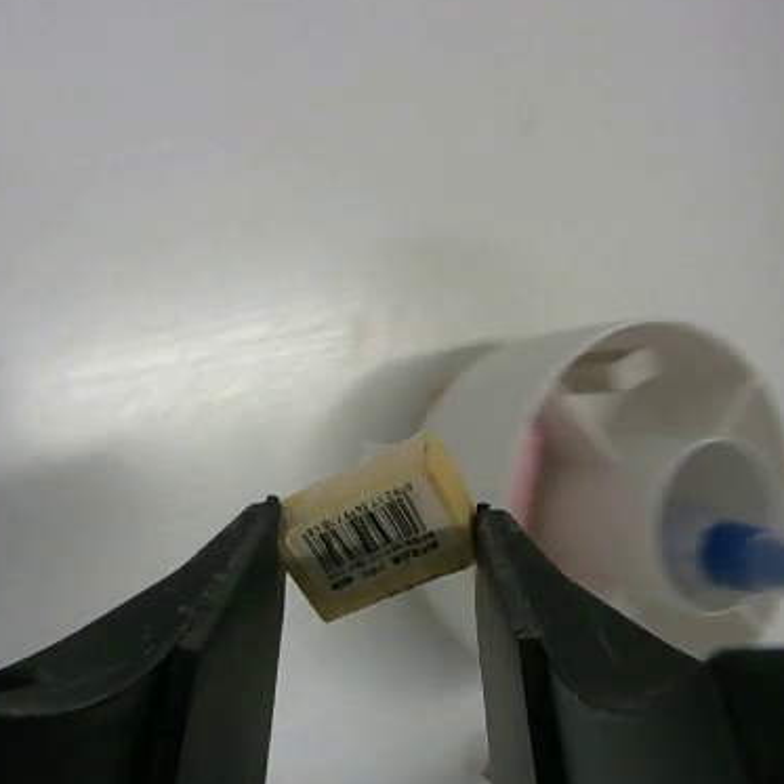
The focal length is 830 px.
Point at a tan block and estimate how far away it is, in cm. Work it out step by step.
Pixel: (373, 530)
Edge pixels: (352, 469), (402, 591)
Apparent size = √((402 - 352)² + (591 - 469)²) = 132 px
Real size ≈ 2.3 cm
Distance = focal length · real size / apparent size = 830 · 2.3 / 132 = 14.5 cm
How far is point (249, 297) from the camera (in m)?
0.325
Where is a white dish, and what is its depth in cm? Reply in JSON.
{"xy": [463, 398], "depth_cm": 30.9}
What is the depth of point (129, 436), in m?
0.303
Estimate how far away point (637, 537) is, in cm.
27.6
